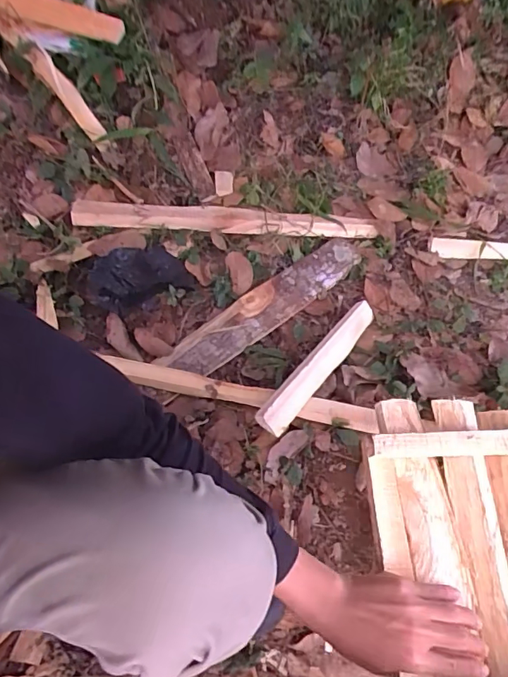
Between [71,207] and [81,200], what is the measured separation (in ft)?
0.09

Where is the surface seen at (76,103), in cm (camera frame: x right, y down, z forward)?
(-38.5, -51.0, 105.1)

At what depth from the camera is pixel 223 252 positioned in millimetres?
1020

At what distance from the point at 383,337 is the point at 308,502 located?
0.35 meters

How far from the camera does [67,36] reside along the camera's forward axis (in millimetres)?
1031

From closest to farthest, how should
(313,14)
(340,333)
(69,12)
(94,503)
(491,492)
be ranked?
(94,503) < (491,492) < (340,333) < (69,12) < (313,14)

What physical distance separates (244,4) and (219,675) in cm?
136.6

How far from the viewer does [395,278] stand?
3.379ft

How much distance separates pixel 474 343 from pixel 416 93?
2.125ft

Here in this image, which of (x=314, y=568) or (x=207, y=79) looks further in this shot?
(x=207, y=79)

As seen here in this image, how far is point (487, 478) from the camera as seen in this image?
1.835 feet

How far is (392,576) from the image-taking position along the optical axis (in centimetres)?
47.4

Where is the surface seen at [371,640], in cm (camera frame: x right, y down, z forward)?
(10.8, 28.0, 44.8)

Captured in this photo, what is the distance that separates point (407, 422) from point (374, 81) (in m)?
0.91

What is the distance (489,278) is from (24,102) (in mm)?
1056

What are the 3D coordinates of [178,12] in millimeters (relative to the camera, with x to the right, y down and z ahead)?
(-183, -792, 1173)

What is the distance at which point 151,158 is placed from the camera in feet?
3.55

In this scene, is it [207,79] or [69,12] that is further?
[207,79]

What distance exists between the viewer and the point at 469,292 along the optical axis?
3.335ft

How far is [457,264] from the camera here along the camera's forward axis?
1.04 metres

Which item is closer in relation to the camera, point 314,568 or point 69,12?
point 314,568

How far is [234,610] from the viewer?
270 mm

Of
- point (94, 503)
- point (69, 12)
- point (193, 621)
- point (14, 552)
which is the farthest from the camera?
point (69, 12)
